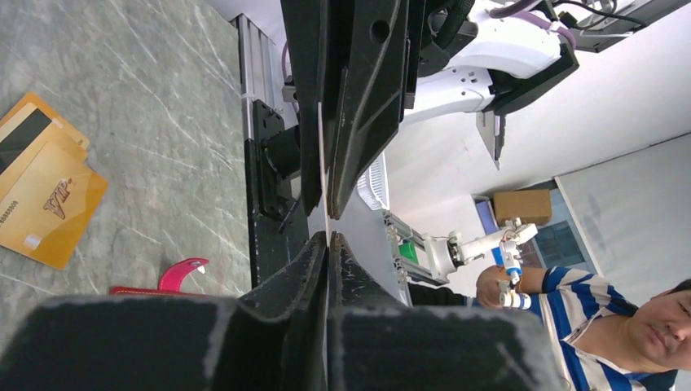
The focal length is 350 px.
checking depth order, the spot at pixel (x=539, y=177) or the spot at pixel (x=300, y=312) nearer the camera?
The spot at pixel (x=300, y=312).
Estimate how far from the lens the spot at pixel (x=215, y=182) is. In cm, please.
42.3 cm.
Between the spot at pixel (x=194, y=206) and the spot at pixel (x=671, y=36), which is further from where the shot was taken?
The spot at pixel (x=671, y=36).
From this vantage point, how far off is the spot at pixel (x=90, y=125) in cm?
30.8 cm.
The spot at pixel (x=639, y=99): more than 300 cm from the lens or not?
No.
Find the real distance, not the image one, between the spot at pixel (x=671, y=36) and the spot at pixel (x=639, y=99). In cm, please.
45.3 cm.
